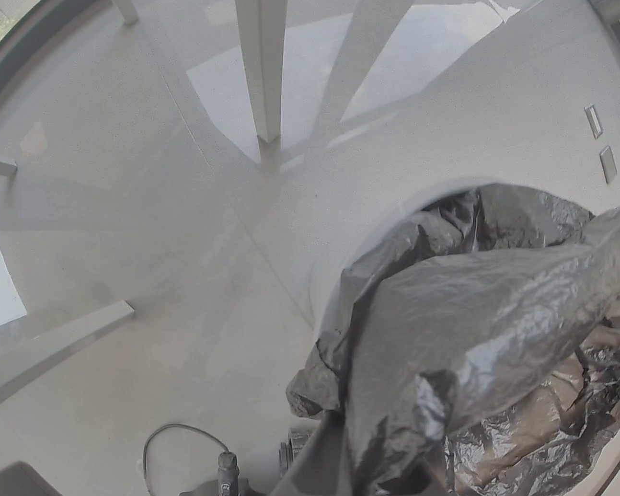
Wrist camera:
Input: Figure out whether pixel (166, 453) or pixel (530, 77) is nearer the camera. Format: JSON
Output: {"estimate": "pixel (166, 453)"}
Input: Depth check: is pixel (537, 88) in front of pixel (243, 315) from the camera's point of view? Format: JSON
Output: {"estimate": false}
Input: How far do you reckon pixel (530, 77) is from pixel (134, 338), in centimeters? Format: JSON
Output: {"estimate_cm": 98.6}
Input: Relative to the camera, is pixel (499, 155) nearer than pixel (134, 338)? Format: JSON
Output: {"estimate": false}
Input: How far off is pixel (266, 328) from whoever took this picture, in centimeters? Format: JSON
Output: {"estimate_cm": 35.2}
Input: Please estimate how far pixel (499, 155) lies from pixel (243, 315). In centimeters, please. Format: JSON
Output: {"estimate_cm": 54.9}
